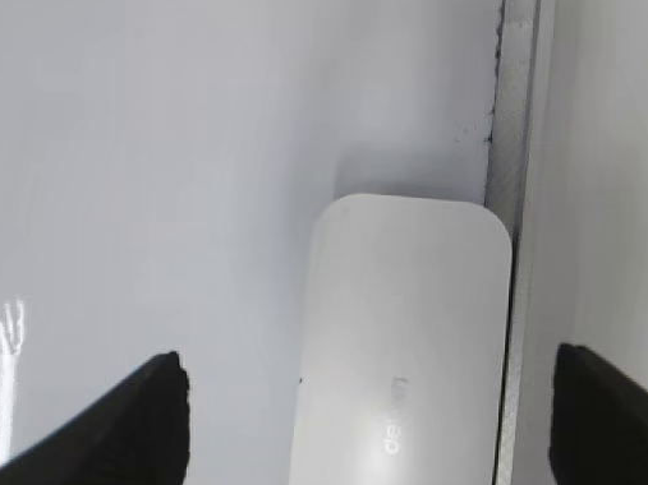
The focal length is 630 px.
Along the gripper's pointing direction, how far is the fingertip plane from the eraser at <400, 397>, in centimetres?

7.1 cm

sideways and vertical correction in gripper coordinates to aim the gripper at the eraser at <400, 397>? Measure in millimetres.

Right: 12 mm, then down: 55 mm

